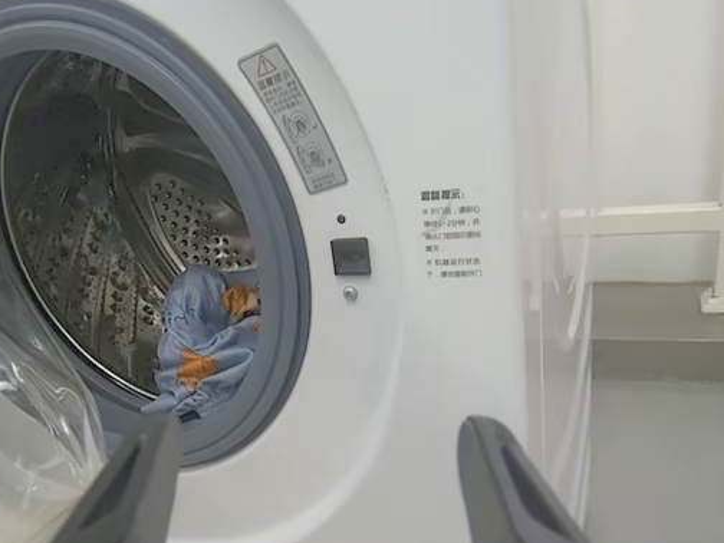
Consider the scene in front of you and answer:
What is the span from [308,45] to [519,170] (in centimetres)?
12.6

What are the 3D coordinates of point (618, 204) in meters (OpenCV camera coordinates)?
(0.450, -0.114, 1.336)

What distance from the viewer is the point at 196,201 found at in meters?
0.861

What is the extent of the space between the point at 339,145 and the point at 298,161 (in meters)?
0.028

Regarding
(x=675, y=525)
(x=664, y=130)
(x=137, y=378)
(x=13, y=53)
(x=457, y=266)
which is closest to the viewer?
(x=457, y=266)

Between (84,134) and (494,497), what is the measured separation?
82.0 cm

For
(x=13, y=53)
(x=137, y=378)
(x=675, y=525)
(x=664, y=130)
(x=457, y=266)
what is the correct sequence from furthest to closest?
(x=664, y=130)
(x=675, y=525)
(x=137, y=378)
(x=13, y=53)
(x=457, y=266)

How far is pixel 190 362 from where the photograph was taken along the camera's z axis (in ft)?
1.804

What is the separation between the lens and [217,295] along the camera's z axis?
0.581 m

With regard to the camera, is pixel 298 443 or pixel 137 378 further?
pixel 137 378

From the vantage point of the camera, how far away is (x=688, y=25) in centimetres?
123.1

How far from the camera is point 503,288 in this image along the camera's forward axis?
1.230ft

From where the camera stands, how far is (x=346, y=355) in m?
0.440

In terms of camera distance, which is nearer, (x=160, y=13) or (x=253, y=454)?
(x=160, y=13)

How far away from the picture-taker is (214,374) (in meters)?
0.547

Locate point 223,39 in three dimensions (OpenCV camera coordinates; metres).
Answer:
(-0.078, -0.126, 0.404)

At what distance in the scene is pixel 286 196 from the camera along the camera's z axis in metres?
0.424

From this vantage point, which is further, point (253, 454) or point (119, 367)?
point (119, 367)

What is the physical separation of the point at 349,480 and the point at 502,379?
13.1 centimetres

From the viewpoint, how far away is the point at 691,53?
1239 millimetres

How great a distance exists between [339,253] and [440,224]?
0.070 m

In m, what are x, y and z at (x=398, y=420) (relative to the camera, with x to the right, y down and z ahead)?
(0.020, 0.089, 0.420)

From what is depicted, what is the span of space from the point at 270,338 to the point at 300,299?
0.034 meters
